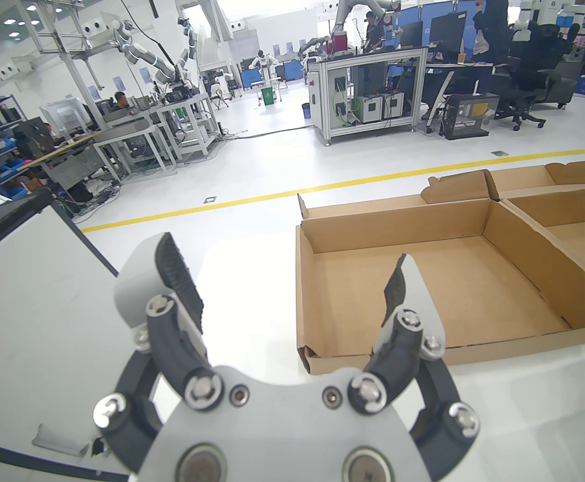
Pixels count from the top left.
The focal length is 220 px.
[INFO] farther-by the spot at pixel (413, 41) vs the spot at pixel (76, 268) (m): 2.17
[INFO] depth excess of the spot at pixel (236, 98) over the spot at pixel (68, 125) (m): 2.99
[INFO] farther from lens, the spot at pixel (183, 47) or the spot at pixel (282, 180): spot at pixel (183, 47)
